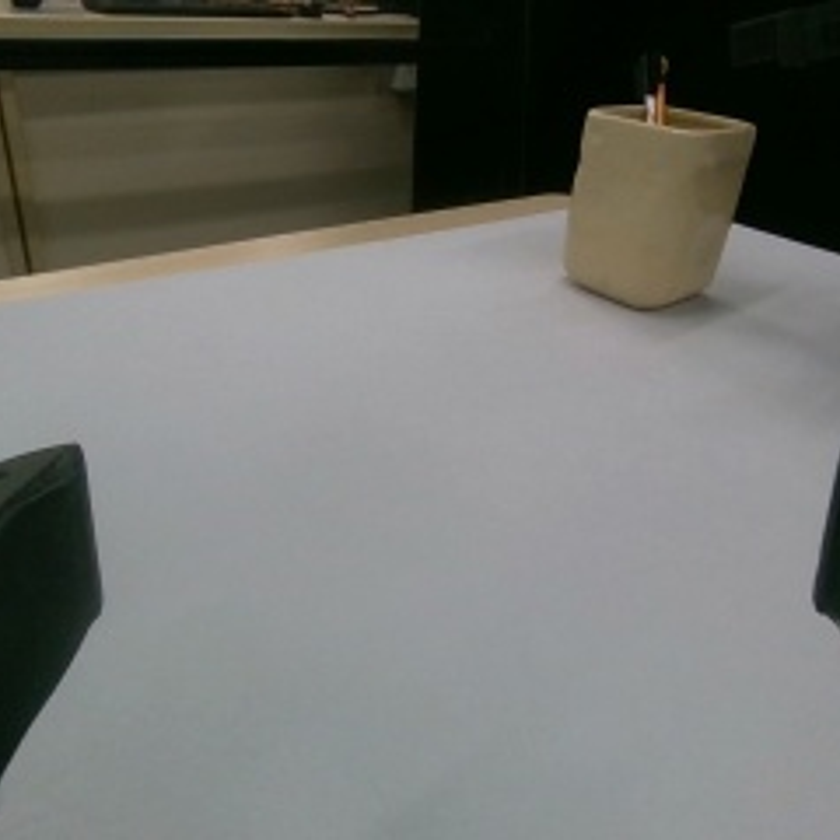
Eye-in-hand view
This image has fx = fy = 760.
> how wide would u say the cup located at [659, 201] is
Approximately 10.1 cm.
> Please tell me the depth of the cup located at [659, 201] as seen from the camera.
Approximately 44.3 cm.
